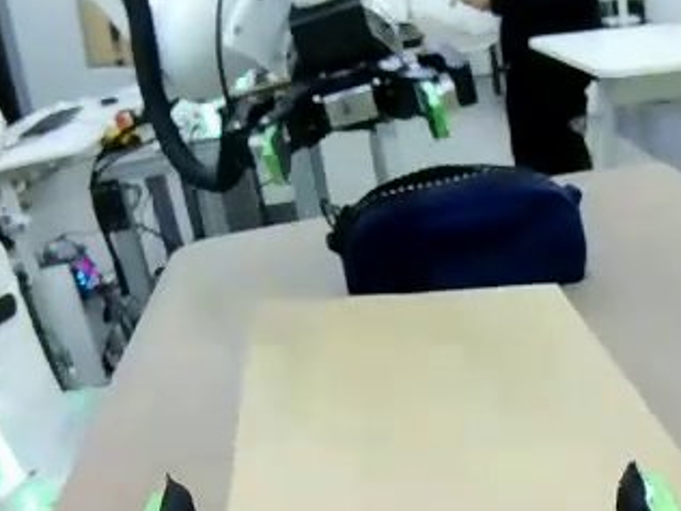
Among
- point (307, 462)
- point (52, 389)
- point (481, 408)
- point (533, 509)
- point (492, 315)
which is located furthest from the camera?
point (52, 389)

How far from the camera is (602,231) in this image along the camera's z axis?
732mm

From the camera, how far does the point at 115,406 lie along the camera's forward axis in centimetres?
60.1

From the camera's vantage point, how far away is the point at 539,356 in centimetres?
37.7

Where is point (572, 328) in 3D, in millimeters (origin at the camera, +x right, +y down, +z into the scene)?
(124, 39, 406)

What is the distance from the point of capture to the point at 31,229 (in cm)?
234.7

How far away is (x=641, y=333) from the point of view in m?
0.552

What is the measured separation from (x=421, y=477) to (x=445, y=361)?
9.5 cm

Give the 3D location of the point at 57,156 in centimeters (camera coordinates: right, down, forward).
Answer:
(-79.7, -27.7, 209.5)

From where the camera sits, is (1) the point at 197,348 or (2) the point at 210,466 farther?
(1) the point at 197,348

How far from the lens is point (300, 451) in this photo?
31.0 cm

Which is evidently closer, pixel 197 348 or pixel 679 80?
pixel 197 348

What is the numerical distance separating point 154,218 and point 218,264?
1636mm

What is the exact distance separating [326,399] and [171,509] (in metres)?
0.220

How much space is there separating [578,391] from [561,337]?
5.6 cm

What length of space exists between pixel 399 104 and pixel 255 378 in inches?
8.11

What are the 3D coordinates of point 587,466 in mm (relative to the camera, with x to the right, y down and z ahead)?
(96, 83, 290)

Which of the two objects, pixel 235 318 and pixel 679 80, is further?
pixel 679 80

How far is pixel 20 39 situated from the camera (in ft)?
17.800

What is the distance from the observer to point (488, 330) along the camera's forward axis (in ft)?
1.331

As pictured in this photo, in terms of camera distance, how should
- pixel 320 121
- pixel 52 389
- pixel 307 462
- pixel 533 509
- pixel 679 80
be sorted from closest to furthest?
1. pixel 533 509
2. pixel 307 462
3. pixel 320 121
4. pixel 52 389
5. pixel 679 80

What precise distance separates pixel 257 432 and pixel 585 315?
0.355 metres

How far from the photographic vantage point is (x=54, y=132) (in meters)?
2.398
